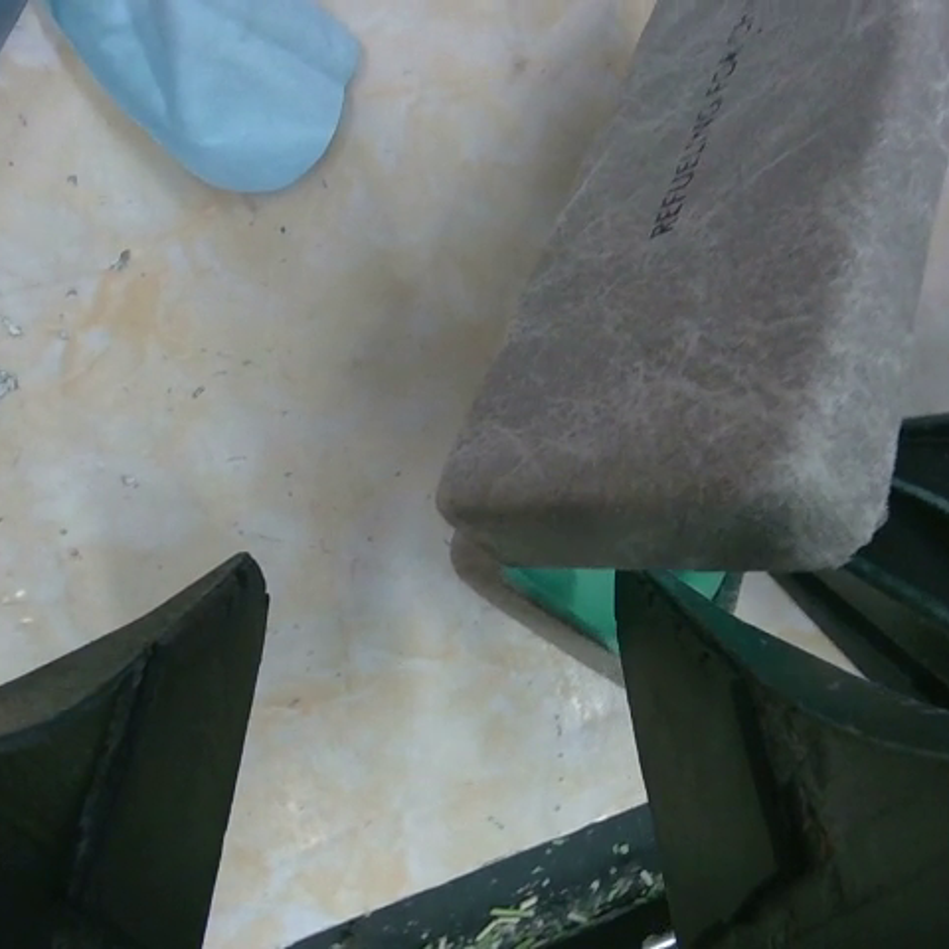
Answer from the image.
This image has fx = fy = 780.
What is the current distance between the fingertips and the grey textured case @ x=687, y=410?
69 millimeters
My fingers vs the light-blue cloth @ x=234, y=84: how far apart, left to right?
51 millimeters to the left
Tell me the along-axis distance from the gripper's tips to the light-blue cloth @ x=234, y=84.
112 millimeters
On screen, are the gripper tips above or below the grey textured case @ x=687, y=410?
below
